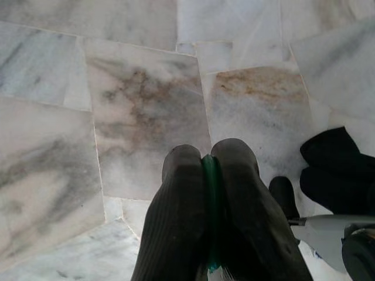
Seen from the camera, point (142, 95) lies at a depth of 26.0 in.
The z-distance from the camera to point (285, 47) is 27.8 in.
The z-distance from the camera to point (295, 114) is 27.5 in.
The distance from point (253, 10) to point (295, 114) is 13.1 in.
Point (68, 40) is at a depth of 25.6 in.
